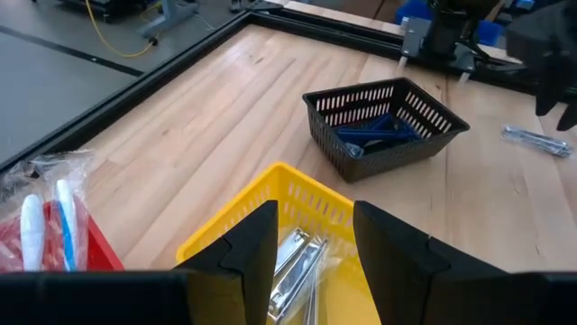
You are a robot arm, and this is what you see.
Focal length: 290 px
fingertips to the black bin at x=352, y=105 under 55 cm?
Yes
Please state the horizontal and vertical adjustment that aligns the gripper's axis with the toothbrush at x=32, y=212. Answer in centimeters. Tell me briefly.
Move 17 cm to the left and 4 cm down.
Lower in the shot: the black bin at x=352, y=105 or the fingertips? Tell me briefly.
In the shot, the fingertips appear lower than the black bin at x=352, y=105.
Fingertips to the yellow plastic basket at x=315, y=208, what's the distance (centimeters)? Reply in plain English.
Straight-line range from the fingertips to the yellow plastic basket: 13 cm.
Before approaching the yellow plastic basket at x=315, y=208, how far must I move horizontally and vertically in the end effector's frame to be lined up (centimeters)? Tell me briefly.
Shift 1 cm to the right and 6 cm down.
